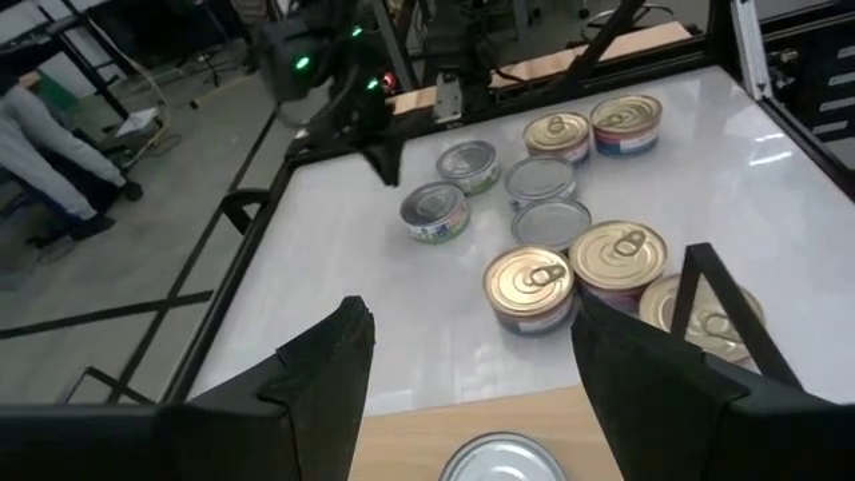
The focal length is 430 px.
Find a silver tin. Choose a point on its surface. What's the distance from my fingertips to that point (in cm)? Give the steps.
Where the fingertips would meet: at (472, 320), depth ≈ 11.0 cm
Silver tin: at (501, 460), depth ≈ 28.9 cm
Ahead = object depth − fingertip depth = 28.9 − 11.0 = 17.9 cm
Right of the fingertips ≈ 3.7 cm
Down from the fingertips ≈ 12.6 cm
Total distance = √(ahead² + right² + down²) = √(17.9² + 3.7² + 12.6²) = 22.2 cm
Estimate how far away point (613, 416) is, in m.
0.085
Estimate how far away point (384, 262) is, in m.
0.572
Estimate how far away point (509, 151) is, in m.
0.656
